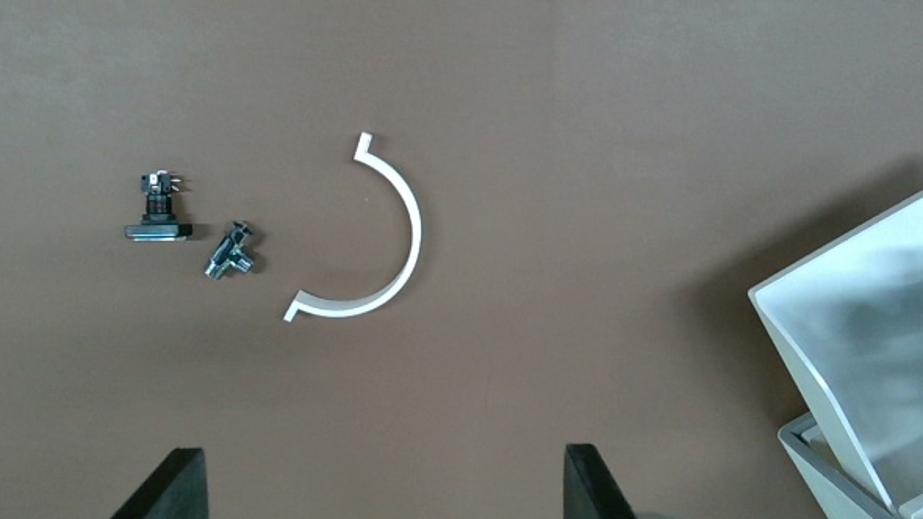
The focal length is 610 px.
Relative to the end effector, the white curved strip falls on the left.
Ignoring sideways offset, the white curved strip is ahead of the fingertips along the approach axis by 0.418 m.
